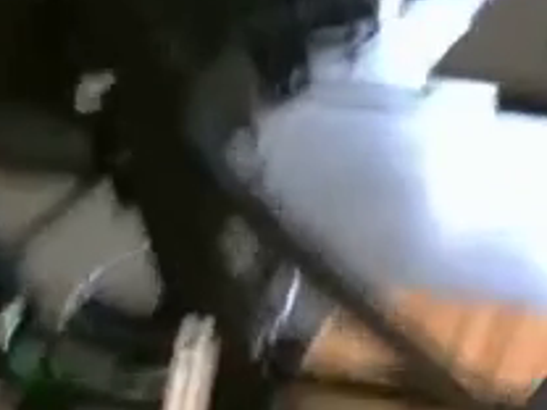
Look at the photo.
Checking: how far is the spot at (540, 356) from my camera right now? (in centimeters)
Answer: 63.8cm
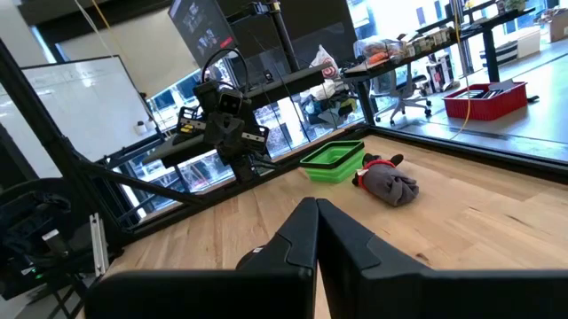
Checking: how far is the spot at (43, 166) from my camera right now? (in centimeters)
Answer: 218.8cm
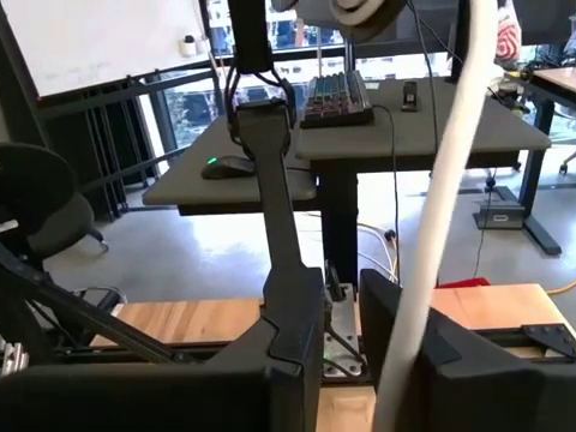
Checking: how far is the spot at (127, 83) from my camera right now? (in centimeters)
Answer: 251.2cm
